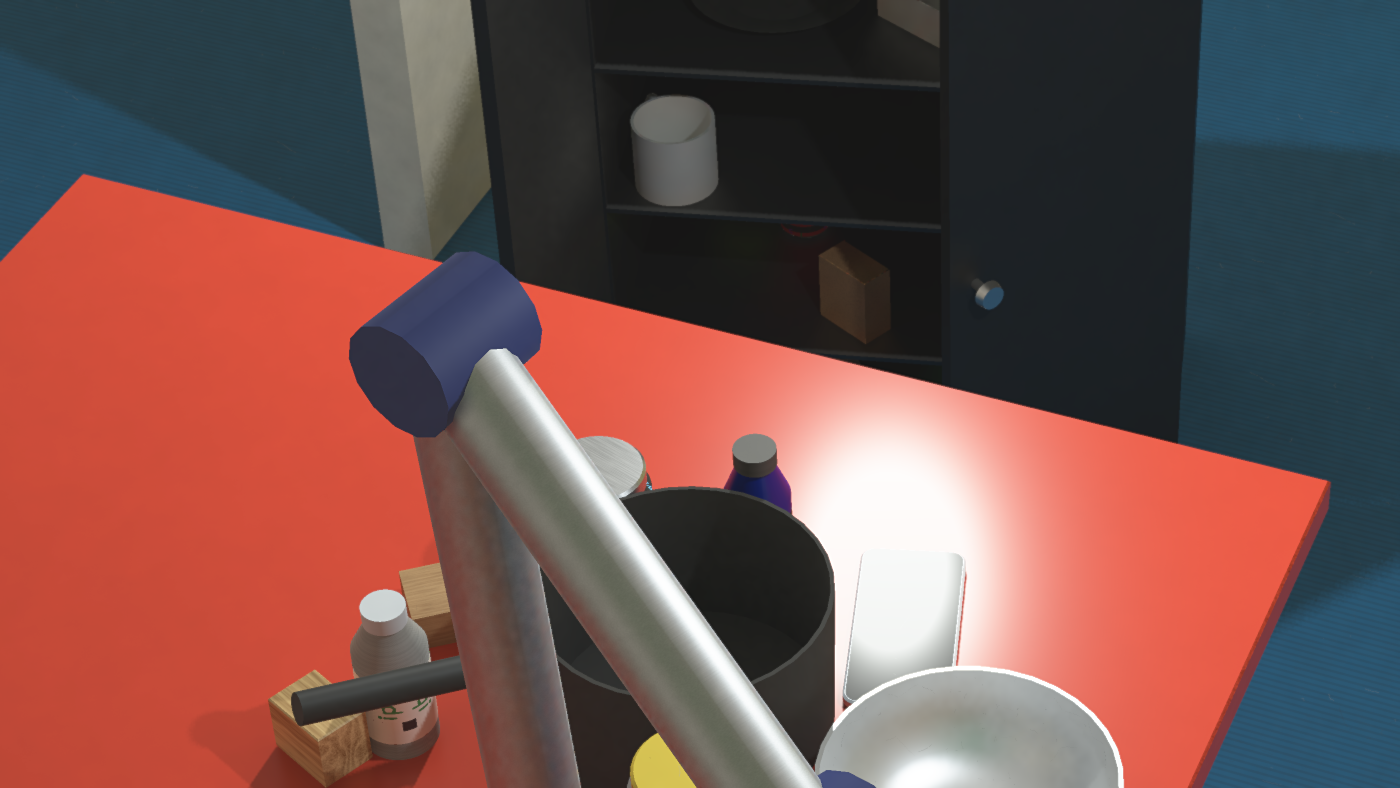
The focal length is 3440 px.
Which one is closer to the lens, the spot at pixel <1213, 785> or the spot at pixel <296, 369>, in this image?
The spot at pixel <296, 369>
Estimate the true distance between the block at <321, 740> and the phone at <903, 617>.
Approx. 0.41 meters
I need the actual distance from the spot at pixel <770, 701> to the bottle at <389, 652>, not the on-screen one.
Approx. 0.25 meters
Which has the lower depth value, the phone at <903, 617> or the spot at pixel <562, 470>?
The spot at pixel <562, 470>
